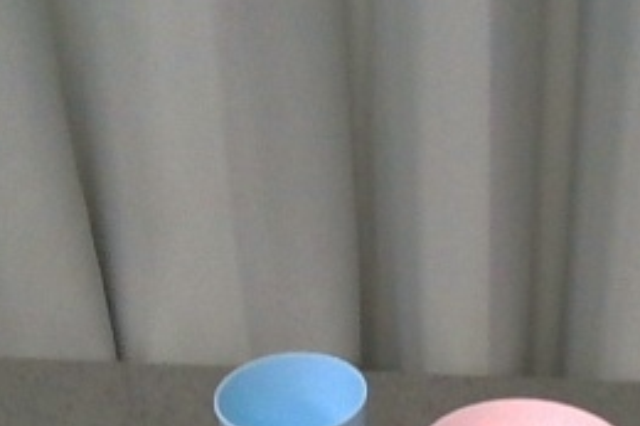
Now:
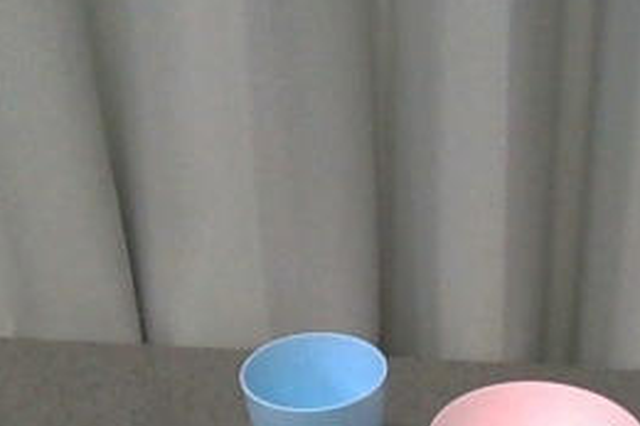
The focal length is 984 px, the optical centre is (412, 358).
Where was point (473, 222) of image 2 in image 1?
[456, 232]
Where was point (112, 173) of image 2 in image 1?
[81, 186]
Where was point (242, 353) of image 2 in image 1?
[217, 373]
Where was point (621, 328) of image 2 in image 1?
[610, 338]
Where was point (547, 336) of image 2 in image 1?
[534, 346]
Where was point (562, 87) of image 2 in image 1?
[546, 91]
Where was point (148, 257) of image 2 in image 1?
[121, 271]
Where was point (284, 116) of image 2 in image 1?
[258, 126]
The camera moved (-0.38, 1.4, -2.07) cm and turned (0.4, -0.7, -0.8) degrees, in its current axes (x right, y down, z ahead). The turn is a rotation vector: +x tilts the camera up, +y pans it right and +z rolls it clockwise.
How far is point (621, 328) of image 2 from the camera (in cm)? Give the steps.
Same point in image 1: (610, 338)
Lens distortion: small
With the camera's turn undone = (610, 338) rotated by (-0.4, 0.7, 0.8) degrees = (623, 348)
Parallax in y = 348 − 328 = 20 px
Pixels from centre = 348 − 358 = -10 px
Depth = (focal length × move down − pixels from centre × move ahead) ÷ parallax = (984 × 1.4 − (-10) × (-2.07)) ÷ 20 = (1377.6 − 20.7) ÷ 20 = 1356.9 ÷ 20 = 67.8 cm
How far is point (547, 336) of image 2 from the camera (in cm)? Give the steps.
Same point in image 1: (534, 346)
Lens distortion: small
With the camera's turn undone = (534, 346) rotated by (-0.4, 0.7, 0.8) degrees = (546, 355)
Parallax in y = 355 − 336 = 19 px
Pixels from centre = 355 − 358 = -3 px
Depth = (focal length × move down − pixels from centre × move ahead) ÷ parallax = (984 × 1.4 − (-3) × (-2.07)) ÷ 19 = (1377.6 − 6.21) ÷ 19 = 1371.39 ÷ 19 = 72.2 cm
